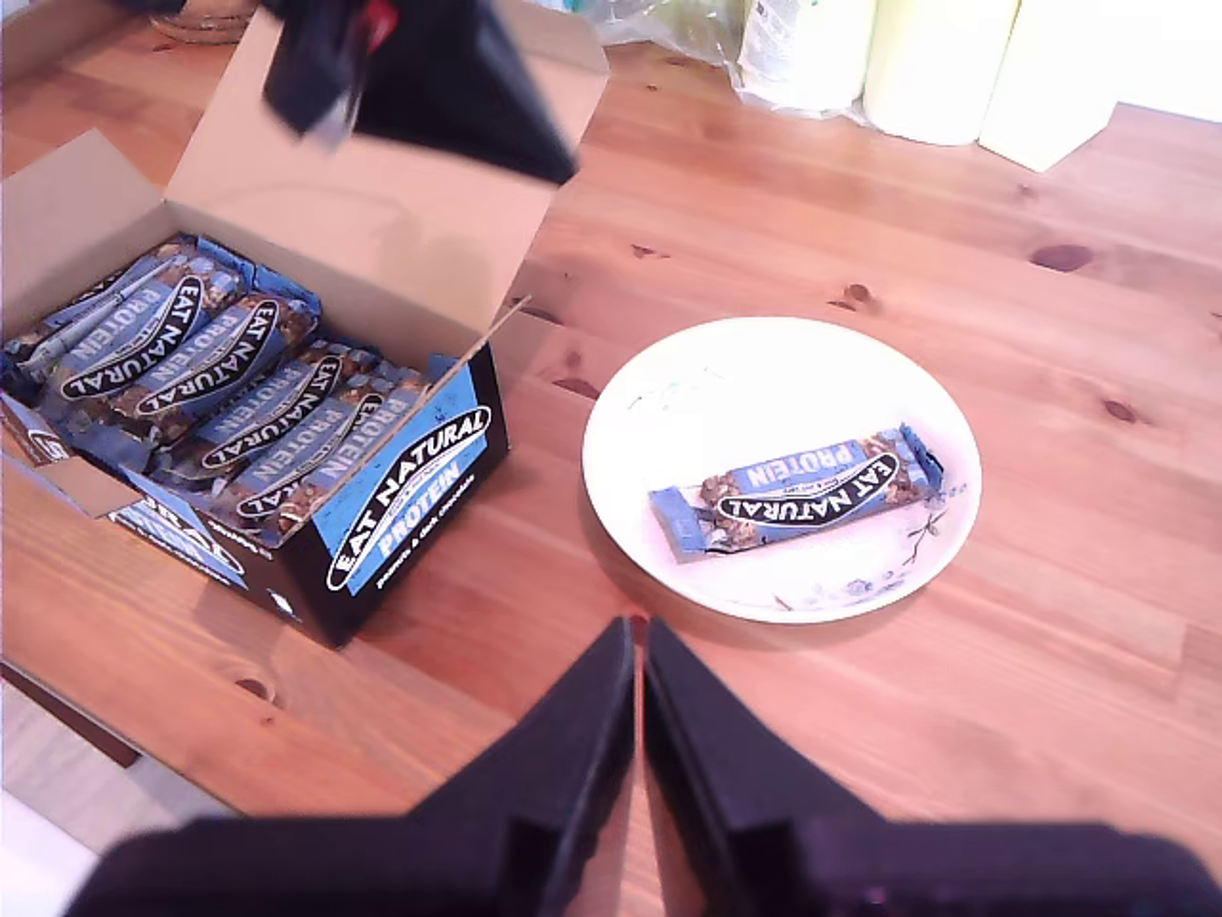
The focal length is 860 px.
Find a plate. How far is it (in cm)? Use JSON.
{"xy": [659, 394], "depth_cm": 48.1}
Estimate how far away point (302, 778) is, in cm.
37.5
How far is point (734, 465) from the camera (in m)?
0.464
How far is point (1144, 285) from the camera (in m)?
0.553
